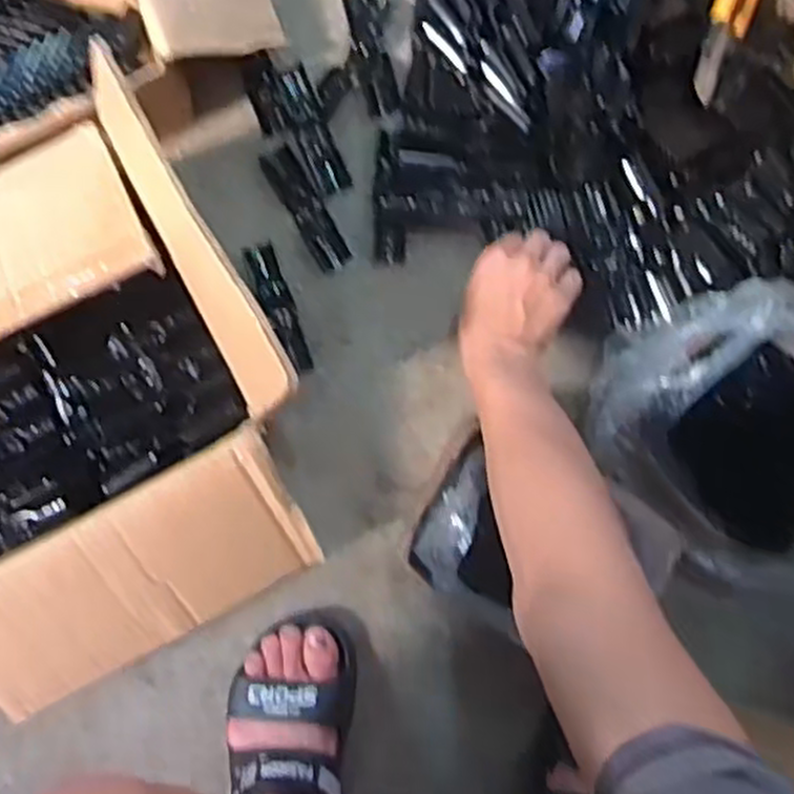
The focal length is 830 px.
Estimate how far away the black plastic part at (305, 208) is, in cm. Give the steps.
Edge pixels: (271, 150), (341, 268)
Real size ~ 13.2 cm
Size in pixels = sqrt((341 - 271)**2 + (268 - 150)**2) = 137 px
Depth = focal length * real size / size in pixels = 830 * 13.2 / 137 = 80.0 cm
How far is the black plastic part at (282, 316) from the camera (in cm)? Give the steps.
Edge pixels: (253, 245), (303, 373)
Real size ~ 13.1 cm
Size in pixels = sqrt((303 - 253)**2 + (373 - 245)**2) = 137 px
Depth = focal length * real size / size in pixels = 830 * 13.1 / 137 = 79.4 cm
